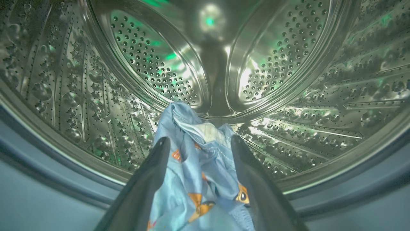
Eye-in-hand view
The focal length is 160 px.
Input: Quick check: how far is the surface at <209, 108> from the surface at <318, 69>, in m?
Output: Approx. 0.248 m.
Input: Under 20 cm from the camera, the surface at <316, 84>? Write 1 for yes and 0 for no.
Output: 0
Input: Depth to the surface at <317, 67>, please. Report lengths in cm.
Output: Approx. 29.8 cm.
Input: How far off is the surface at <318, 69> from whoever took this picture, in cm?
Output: Approx. 29.6 cm.
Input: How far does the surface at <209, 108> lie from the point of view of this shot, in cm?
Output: Approx. 40.8 cm.
